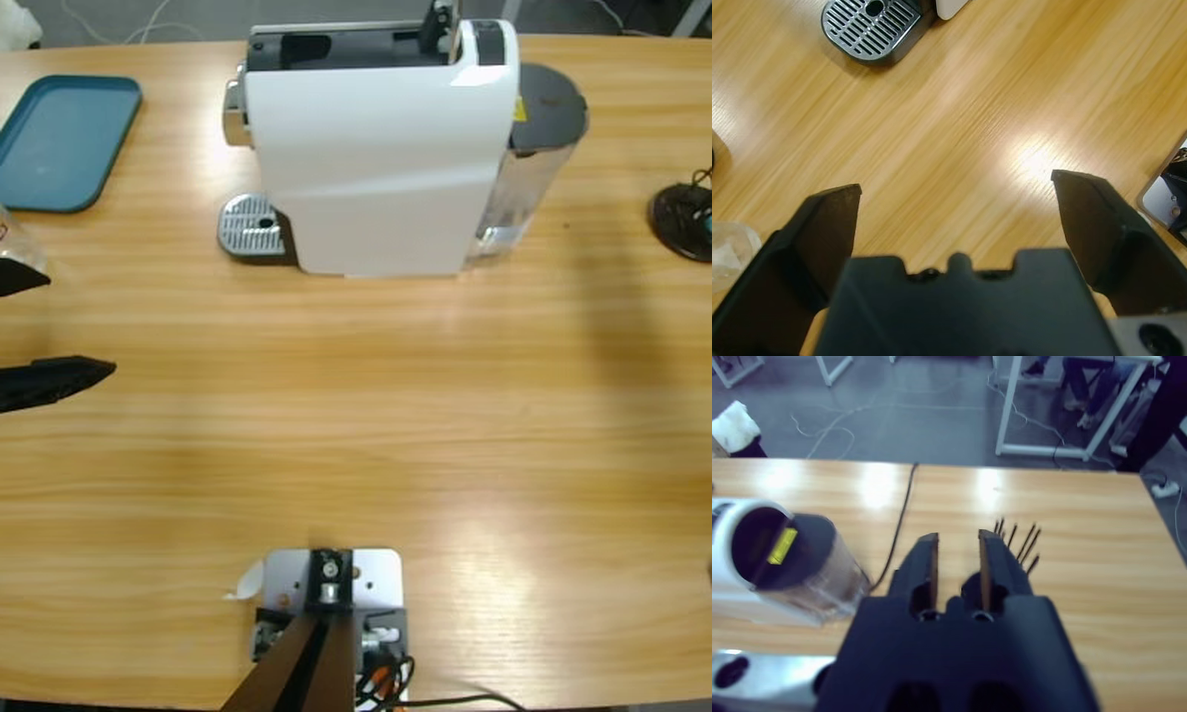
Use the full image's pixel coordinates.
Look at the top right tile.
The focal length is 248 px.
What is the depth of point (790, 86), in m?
0.263
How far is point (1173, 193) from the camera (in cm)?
24.7
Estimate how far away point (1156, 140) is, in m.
0.261
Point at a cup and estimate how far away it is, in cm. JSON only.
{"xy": [716, 255], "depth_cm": 20.5}
